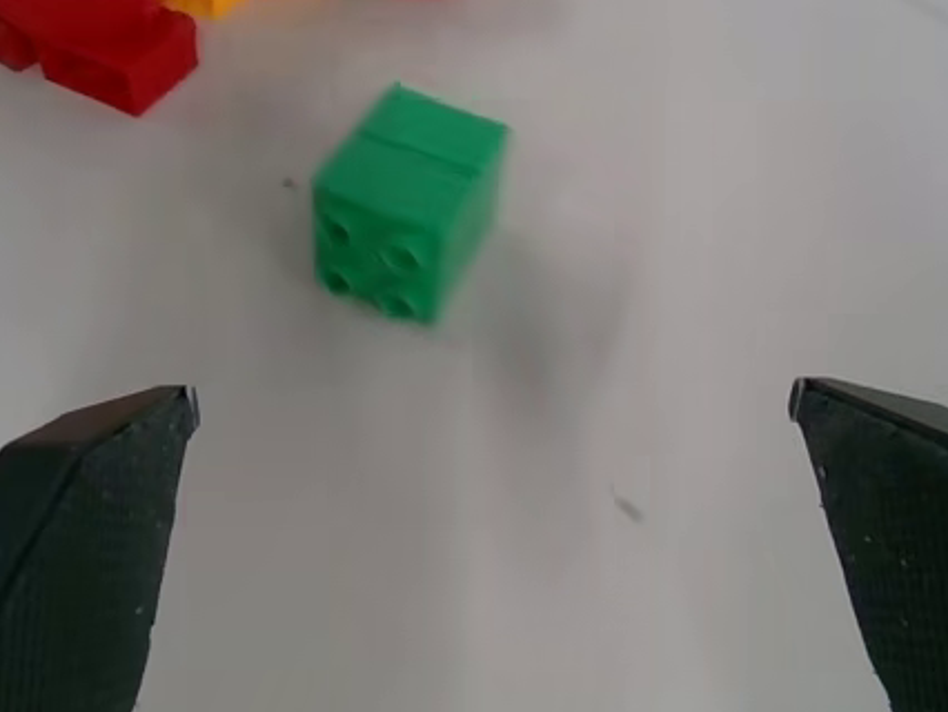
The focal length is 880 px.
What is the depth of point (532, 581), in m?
0.166
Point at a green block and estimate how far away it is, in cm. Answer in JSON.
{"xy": [406, 194], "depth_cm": 18.5}
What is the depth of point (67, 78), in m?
0.232
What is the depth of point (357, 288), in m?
0.199
